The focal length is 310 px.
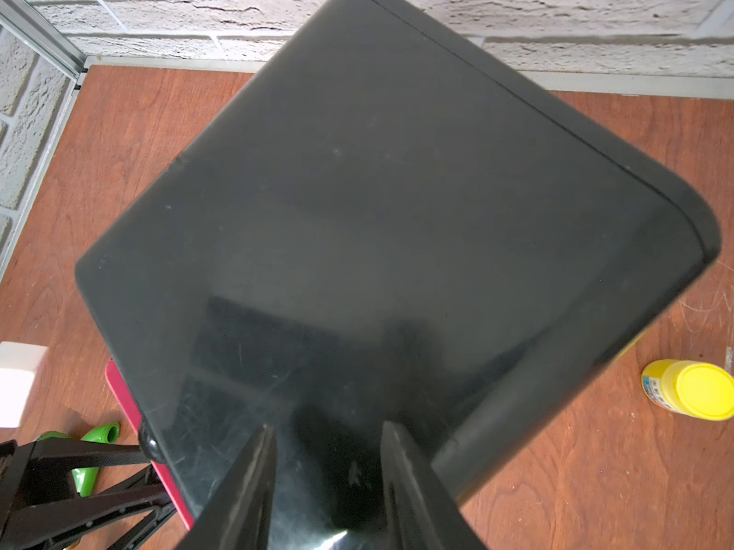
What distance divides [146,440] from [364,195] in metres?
0.127

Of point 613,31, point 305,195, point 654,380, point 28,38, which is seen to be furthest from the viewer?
point 28,38

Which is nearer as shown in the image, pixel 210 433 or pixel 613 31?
pixel 210 433

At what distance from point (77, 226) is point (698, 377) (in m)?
0.614

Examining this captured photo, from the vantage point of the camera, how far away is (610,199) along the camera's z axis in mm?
111

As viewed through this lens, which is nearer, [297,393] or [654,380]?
[297,393]

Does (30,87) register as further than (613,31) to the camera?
Yes

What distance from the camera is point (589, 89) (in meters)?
0.316

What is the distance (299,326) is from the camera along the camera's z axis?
0.114m

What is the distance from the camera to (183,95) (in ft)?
1.259

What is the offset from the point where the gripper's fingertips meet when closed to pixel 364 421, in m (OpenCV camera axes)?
(0.009, -0.007, 0.003)

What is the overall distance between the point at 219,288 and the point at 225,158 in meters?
0.060

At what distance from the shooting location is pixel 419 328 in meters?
0.108

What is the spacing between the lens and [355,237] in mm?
122

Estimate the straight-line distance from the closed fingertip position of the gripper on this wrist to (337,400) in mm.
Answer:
13

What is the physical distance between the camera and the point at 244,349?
115 millimetres

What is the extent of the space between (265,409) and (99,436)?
1.044 ft

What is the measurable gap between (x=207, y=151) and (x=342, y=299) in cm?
9.9

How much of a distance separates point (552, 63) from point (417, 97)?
276mm

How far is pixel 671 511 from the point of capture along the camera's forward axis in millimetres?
242

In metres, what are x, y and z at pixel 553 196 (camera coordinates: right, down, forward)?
(0.063, -0.025, 0.114)

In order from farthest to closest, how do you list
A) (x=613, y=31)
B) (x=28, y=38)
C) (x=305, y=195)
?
(x=28, y=38) → (x=613, y=31) → (x=305, y=195)

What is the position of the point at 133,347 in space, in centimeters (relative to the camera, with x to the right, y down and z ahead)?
(-10.1, 2.9, 12.4)

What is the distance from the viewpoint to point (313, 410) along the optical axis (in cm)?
10.2

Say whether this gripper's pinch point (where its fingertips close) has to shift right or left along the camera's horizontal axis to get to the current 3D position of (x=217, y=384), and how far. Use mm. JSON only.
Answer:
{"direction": "left", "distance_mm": 47}

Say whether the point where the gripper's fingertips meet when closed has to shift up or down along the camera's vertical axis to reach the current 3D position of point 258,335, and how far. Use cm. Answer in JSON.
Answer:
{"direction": "up", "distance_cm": 2.8}

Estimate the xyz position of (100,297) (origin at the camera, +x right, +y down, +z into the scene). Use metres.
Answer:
(-0.127, 0.010, 0.133)
